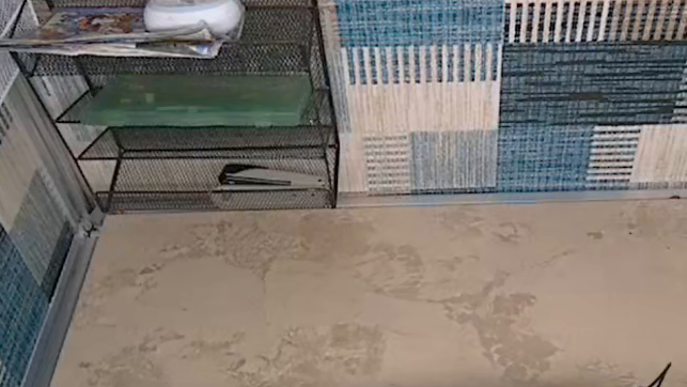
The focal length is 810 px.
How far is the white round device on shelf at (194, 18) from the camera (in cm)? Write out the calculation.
Opposite edges: (145, 18), (244, 18)
Physical span: about 10.8 cm
Span in the image = 244 - 145 = 99 px
Distance from the camera = focal length * physical span / span in the image = 810 * 10.8 / 99 = 88.4 cm
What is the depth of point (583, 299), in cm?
111.6
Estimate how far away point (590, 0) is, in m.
1.025
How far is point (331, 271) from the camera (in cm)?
115.2
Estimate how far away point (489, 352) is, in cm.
105.6
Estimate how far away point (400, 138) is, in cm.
118.8
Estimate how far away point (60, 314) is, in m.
1.167
